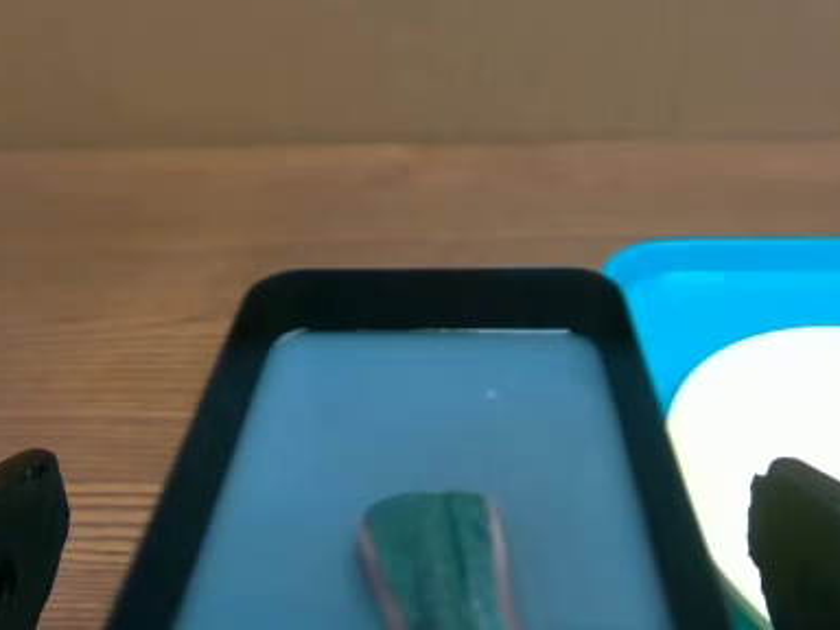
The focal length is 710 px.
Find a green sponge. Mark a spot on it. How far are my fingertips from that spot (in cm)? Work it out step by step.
Where the fingertips would meet: pixel (406, 490), depth ≈ 9.5 cm
Green sponge: pixel (432, 532), depth ≈ 24.4 cm
Ahead = object depth − fingertip depth = 24.4 − 9.5 = 14.9 cm
Right of the fingertips ≈ 0.7 cm
Down from the fingertips ≈ 6.7 cm
Total distance = √(ahead² + right² + down²) = √(14.9² + 0.7² + 6.7²) = 16.4 cm
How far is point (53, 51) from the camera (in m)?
0.61
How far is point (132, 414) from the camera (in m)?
0.34
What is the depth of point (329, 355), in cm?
36.8
